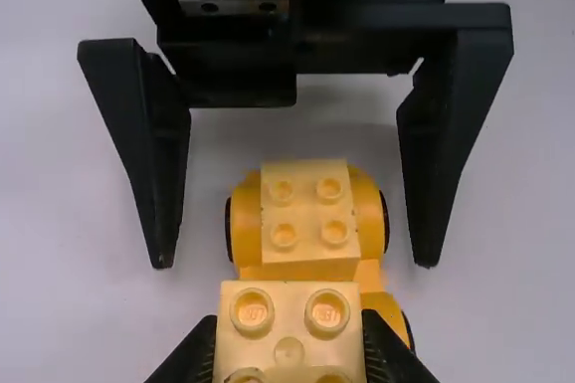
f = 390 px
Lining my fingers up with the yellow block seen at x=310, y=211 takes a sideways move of 7 mm to the right.
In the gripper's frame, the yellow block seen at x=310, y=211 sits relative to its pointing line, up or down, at 10 mm up.
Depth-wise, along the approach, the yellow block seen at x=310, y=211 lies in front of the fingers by 45 mm.
